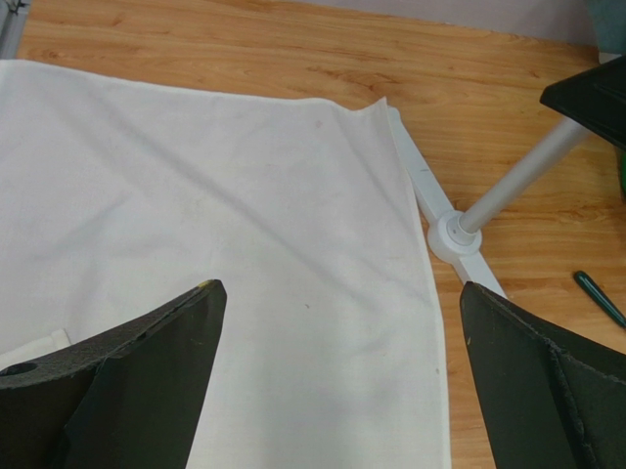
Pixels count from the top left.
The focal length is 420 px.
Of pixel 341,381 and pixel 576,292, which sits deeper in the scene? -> That would be pixel 576,292.
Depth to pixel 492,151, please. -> Its depth is about 562 millimeters.
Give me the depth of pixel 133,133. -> Its depth is about 481 millimeters.
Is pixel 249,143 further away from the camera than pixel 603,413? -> yes
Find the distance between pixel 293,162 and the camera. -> Depth: 501 millimeters.
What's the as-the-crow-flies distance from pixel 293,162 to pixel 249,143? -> Around 56 millimeters.
